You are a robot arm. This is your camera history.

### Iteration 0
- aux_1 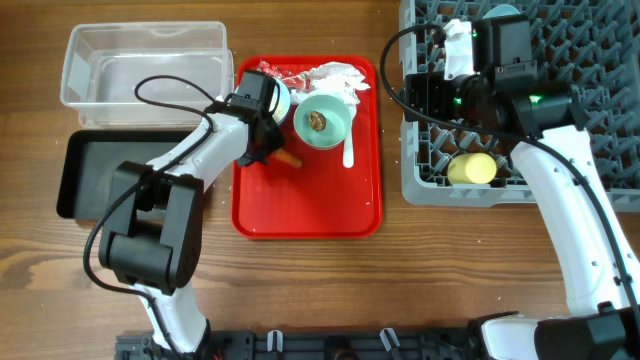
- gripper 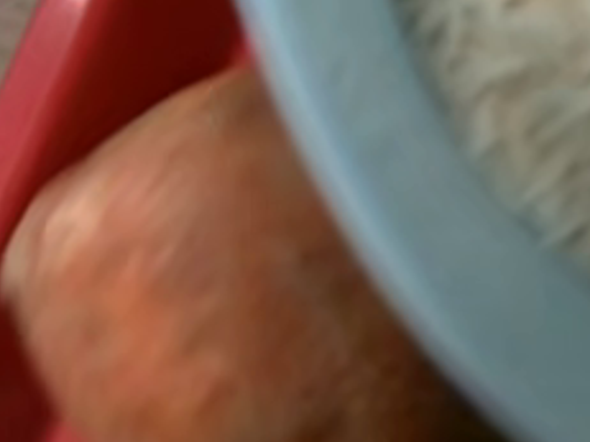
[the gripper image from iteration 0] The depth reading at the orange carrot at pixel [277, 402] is 6.6cm.

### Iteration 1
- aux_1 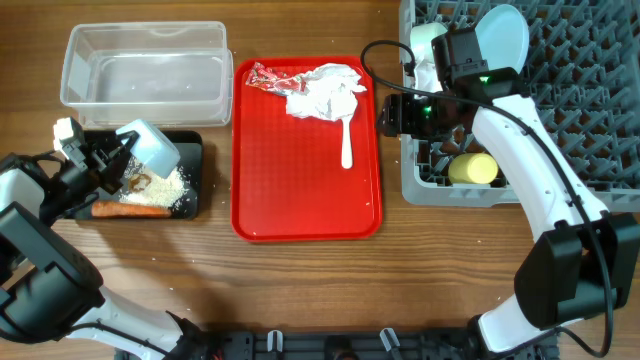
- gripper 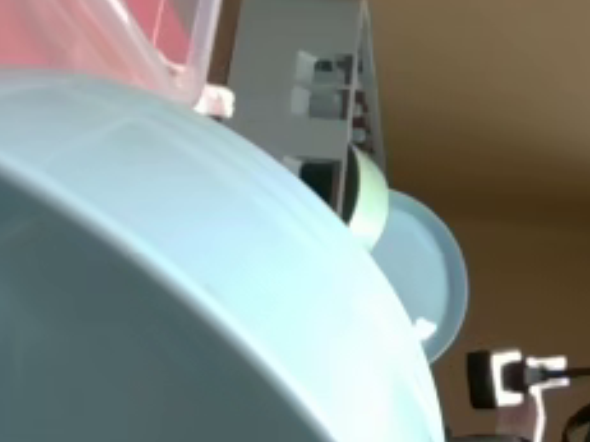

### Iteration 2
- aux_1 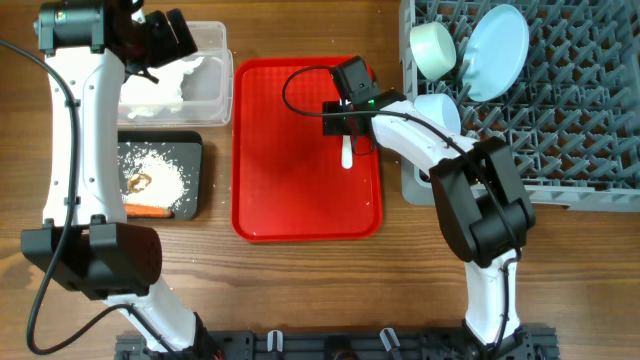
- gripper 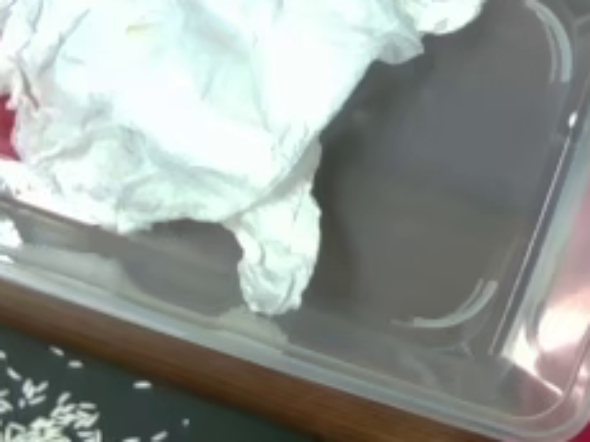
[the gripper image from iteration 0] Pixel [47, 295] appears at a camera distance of 7.1cm.
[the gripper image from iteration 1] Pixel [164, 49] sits 25.7cm from the camera.
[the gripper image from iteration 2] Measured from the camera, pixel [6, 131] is 32.8cm away.
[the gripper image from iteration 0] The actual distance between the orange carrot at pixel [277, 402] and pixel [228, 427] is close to 0.4cm.
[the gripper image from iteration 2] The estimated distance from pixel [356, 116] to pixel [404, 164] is 2.8cm.
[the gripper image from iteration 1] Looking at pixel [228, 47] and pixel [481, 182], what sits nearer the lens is pixel [228, 47].
